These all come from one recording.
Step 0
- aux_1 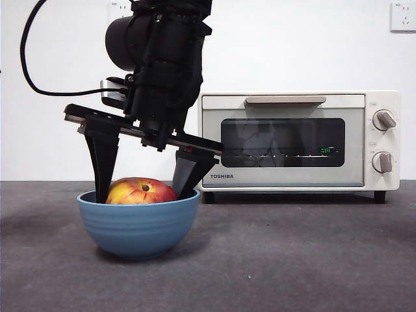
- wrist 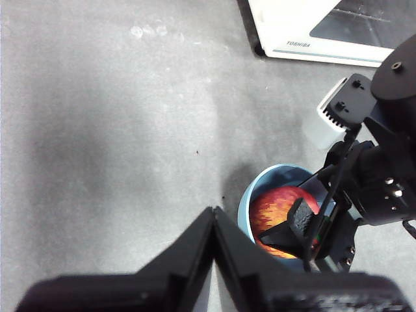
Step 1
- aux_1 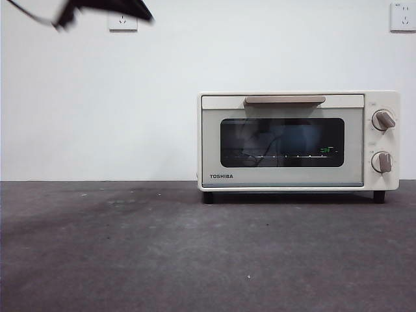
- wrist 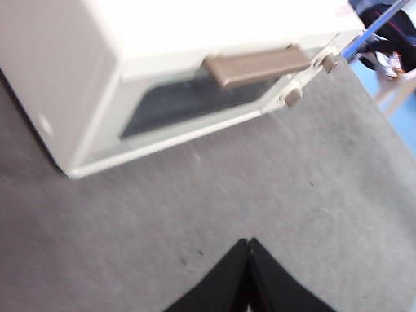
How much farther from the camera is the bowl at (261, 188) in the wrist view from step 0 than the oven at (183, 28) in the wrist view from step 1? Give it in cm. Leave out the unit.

4.7

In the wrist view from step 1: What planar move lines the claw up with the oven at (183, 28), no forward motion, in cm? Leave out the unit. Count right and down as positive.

(-4.9, -7.7)

